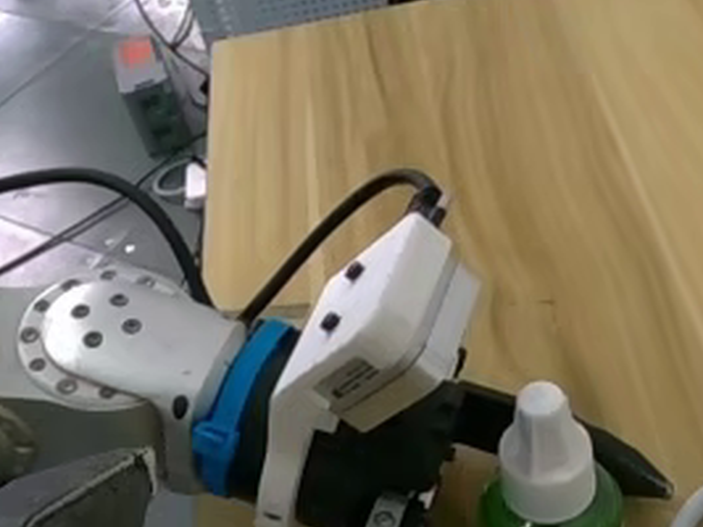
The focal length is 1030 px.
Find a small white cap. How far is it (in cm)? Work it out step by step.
Pixel: (548, 475)
Edge pixels: (539, 382), (552, 521)
Apparent span = sqrt((552 - 539)^2 + (521 - 382)^2) = 140 px
Real span: about 4.3 cm
Distance = focal length * real span / apparent span = 1030 * 4.3 / 140 = 31.6 cm
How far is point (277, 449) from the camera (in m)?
0.291
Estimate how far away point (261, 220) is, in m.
0.474
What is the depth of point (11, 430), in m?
0.307
